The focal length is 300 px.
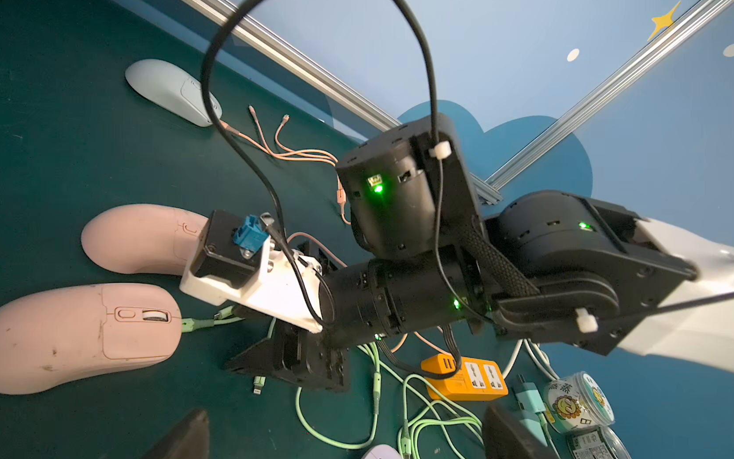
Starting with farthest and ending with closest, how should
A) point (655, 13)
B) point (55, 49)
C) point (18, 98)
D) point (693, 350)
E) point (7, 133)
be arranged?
point (655, 13) > point (55, 49) > point (18, 98) > point (7, 133) > point (693, 350)

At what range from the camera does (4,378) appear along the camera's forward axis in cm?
14.8

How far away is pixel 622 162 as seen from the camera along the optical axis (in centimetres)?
69.7

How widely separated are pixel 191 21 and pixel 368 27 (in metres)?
0.29

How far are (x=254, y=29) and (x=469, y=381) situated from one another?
57.4cm

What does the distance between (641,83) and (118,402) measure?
3.258ft

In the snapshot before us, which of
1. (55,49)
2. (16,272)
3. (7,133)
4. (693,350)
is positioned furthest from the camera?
(55,49)

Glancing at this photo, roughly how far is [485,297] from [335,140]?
19.48 inches

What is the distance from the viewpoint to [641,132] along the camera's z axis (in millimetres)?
684

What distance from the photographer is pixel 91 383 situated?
18.0cm

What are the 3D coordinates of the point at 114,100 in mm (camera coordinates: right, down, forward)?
(-279, -132, 311)

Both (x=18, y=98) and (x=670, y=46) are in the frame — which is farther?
(x=670, y=46)

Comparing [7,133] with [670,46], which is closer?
[7,133]

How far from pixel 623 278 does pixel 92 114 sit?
44.3cm

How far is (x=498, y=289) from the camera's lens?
0.533 feet

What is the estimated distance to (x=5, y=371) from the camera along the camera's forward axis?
5.80 inches

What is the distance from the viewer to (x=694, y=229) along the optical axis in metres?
0.61

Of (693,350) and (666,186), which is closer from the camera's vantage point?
(693,350)

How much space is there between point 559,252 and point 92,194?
0.35 m

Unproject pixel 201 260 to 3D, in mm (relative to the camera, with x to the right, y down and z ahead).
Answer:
(-86, 16, 147)

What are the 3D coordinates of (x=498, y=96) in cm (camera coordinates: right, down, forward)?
(28.8, -27.1, 69.2)

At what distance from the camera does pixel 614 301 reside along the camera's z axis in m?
0.14

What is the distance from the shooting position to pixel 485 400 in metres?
0.45
